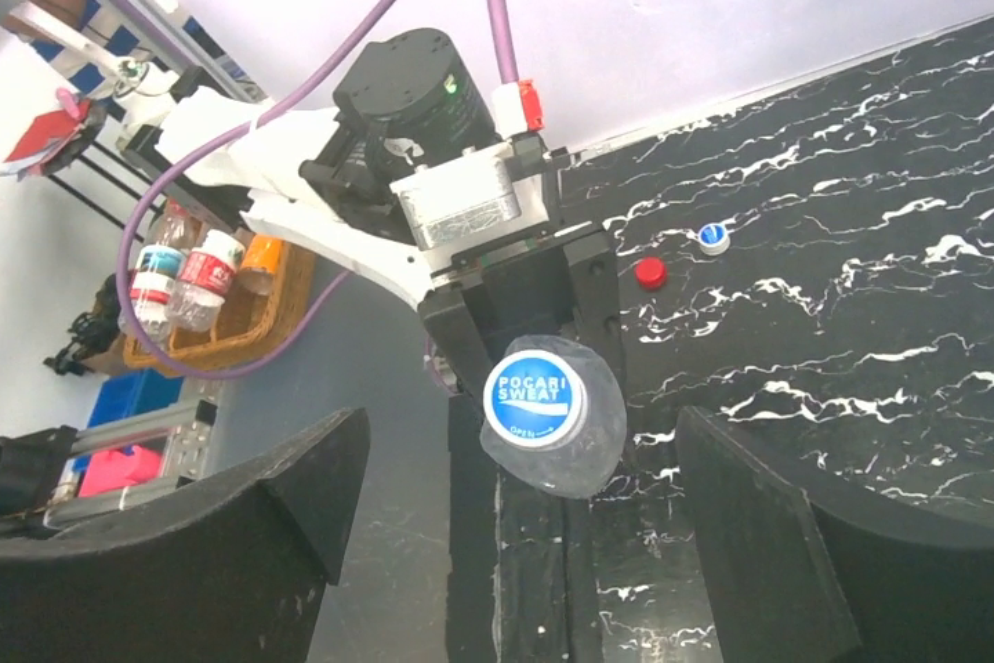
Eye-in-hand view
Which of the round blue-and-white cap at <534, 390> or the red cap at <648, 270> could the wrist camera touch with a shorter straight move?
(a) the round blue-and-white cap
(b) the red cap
a

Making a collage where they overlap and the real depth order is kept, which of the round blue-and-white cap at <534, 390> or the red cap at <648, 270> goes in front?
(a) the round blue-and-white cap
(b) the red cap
a

